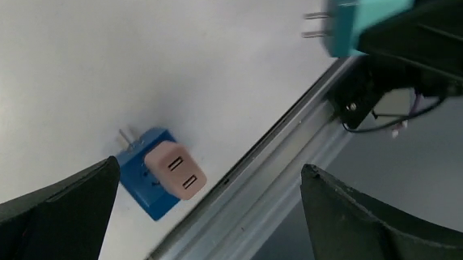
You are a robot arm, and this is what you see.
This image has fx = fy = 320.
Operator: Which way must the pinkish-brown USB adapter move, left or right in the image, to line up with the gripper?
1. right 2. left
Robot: 1. right
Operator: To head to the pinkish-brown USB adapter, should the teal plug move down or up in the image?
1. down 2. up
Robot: 1. down
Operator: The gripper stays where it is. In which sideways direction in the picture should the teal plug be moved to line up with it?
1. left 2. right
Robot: 1. left
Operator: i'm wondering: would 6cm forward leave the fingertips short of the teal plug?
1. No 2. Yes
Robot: 2. Yes
